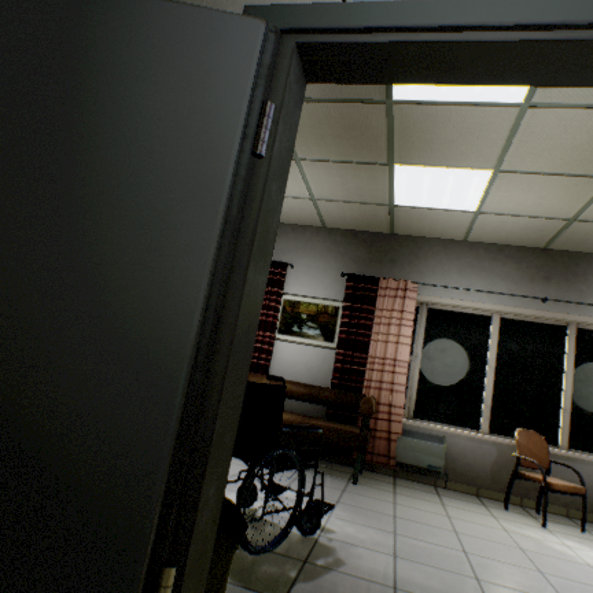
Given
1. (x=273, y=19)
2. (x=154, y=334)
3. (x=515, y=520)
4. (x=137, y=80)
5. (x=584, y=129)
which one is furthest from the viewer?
(x=515, y=520)

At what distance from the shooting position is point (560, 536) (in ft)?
13.8

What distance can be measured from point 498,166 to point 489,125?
706mm

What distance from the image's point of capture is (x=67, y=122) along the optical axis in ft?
4.18

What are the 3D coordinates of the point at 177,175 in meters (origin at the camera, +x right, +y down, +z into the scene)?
(-0.34, -0.35, 1.27)

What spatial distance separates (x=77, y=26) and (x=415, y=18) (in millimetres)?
1027

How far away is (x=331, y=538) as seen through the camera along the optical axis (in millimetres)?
2932

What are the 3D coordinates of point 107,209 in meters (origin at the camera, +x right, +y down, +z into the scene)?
(-0.53, -0.24, 1.24)

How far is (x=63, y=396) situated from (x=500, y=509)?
203 inches

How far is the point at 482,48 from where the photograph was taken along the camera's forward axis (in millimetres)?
1344

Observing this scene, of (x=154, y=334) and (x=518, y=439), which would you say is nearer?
(x=154, y=334)

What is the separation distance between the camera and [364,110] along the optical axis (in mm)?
3723

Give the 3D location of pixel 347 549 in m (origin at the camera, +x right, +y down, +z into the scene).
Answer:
(0.33, 1.61, 2.79)

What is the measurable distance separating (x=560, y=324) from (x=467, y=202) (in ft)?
7.42

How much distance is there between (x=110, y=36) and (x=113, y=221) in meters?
0.59

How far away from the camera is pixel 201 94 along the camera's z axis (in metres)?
1.31

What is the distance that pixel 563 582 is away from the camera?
293 cm

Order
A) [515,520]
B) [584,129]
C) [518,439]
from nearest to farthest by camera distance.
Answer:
[584,129]
[515,520]
[518,439]

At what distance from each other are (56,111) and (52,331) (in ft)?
2.10

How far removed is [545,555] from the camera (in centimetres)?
349

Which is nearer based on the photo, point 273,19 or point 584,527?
point 273,19

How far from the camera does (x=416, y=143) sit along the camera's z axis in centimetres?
406

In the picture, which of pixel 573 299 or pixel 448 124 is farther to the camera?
pixel 573 299
